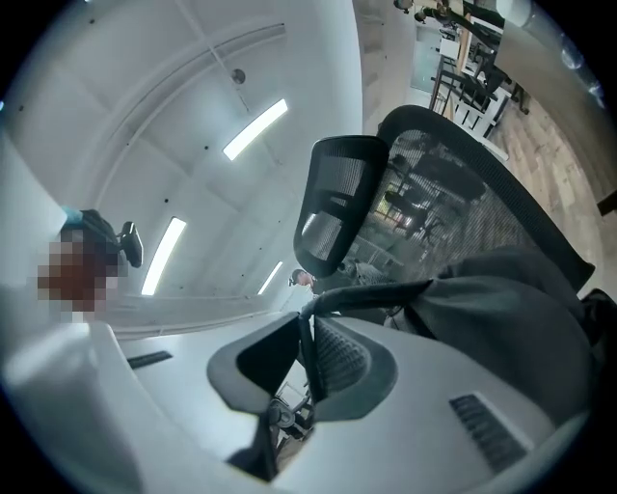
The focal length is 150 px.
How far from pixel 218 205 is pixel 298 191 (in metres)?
2.712

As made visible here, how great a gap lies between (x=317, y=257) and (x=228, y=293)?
16.508 feet

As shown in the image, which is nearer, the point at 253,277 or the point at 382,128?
the point at 382,128

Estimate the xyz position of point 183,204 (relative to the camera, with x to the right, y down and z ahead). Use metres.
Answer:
(-2.195, -0.706, 2.076)

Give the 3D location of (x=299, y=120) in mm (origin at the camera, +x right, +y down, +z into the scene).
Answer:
(-203, -3032, 2936)

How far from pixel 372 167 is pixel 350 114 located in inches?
134.20

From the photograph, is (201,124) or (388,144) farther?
(201,124)

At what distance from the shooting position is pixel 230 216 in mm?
3140

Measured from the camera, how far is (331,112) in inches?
99.10

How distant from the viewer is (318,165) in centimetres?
31.1

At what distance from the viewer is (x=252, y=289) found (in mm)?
5008

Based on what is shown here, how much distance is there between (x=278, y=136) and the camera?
2.855 meters

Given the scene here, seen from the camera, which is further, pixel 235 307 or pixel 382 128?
pixel 235 307

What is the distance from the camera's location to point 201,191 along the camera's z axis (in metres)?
2.251

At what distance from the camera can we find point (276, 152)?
10.249 ft

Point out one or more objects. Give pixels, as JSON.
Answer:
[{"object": "bag", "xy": [511, 299]}]

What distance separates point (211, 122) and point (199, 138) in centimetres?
33.9

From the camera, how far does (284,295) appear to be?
5.241m
